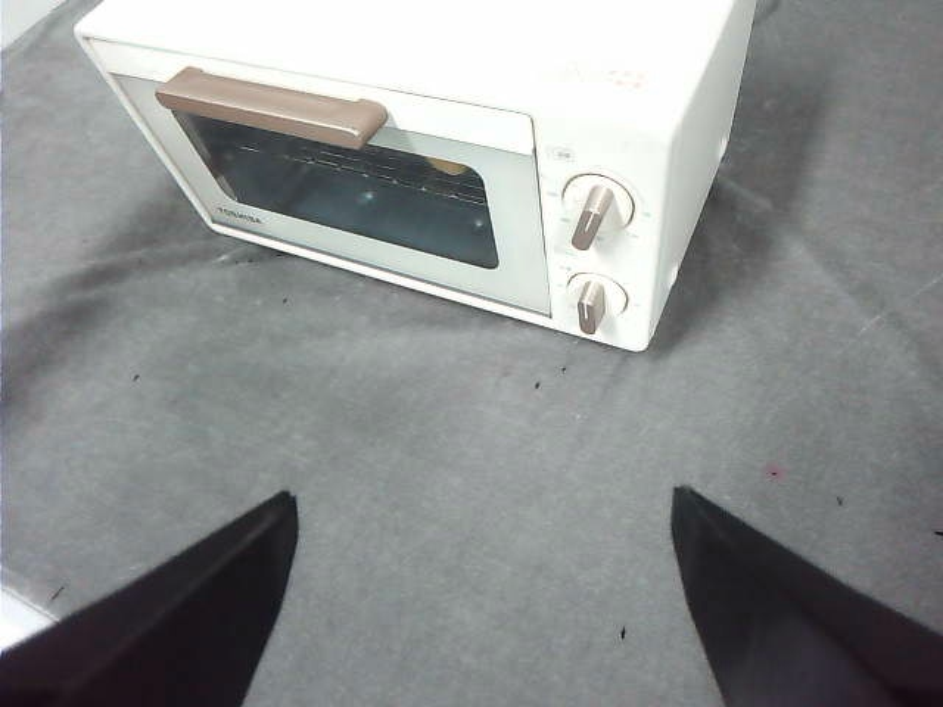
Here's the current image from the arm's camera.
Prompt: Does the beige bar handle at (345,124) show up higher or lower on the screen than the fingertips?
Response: Higher.

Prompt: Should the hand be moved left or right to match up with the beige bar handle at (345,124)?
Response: Left.

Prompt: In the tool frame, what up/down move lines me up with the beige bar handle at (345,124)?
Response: 57 mm up.

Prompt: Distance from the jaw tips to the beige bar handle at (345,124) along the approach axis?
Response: 251 mm.

